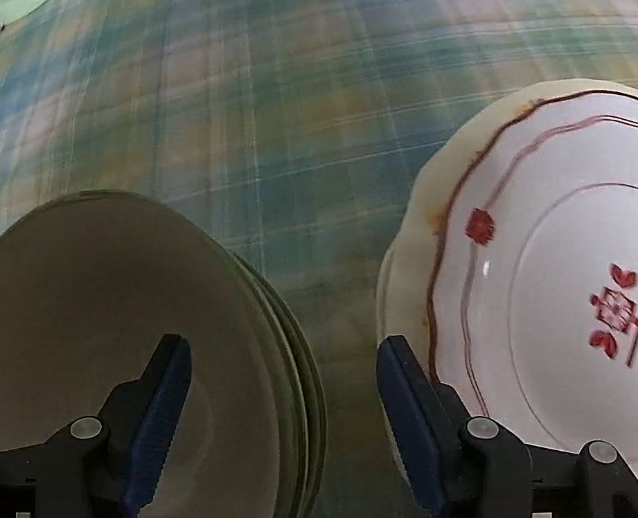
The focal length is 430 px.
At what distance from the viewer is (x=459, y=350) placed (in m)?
0.13

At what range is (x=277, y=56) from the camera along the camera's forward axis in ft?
0.78

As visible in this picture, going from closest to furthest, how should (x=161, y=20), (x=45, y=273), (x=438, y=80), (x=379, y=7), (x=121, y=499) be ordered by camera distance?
(x=121, y=499) → (x=45, y=273) → (x=438, y=80) → (x=379, y=7) → (x=161, y=20)

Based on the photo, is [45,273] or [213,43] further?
[213,43]

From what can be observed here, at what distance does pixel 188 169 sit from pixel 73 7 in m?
0.27

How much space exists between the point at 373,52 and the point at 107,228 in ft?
0.60

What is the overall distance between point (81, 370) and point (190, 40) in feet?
0.75

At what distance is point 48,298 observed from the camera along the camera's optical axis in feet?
0.41

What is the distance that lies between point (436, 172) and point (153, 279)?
10.7 centimetres

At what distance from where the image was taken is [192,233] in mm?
104

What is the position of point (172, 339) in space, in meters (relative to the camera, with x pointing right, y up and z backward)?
(-0.038, -0.021, -0.105)

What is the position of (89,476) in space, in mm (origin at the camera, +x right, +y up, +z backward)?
(-42, -42, -64)

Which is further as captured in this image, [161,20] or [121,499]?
[161,20]

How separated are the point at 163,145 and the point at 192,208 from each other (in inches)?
1.95

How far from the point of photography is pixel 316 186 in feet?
0.68

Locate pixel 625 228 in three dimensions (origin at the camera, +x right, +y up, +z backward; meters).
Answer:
(0.131, 0.011, -0.148)

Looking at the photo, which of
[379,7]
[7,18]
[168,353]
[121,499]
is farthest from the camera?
[7,18]

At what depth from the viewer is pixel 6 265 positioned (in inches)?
4.54

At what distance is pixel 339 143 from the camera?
21.2 centimetres

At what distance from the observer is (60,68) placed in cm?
28.1

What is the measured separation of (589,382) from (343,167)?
0.15m

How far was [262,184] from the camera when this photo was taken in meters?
0.21

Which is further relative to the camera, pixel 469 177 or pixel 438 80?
pixel 438 80
